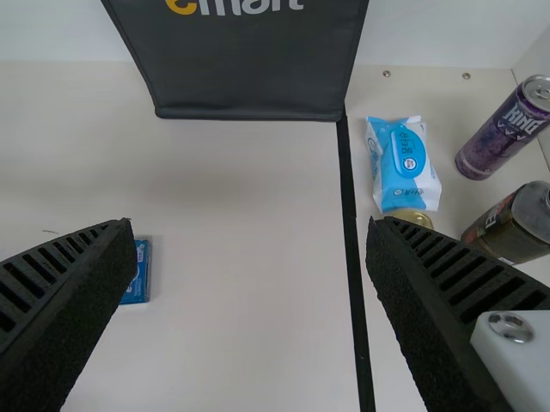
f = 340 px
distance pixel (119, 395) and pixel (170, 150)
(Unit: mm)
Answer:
About 330 mm, straight-line.
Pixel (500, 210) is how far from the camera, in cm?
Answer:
It's about 37.3 cm away.
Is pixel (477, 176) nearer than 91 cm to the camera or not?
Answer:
Yes
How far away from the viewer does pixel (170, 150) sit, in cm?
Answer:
51.6 cm or so.
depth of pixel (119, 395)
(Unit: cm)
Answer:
Estimated at 37.7 cm.
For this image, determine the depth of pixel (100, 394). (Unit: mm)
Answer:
It's 377 mm away.
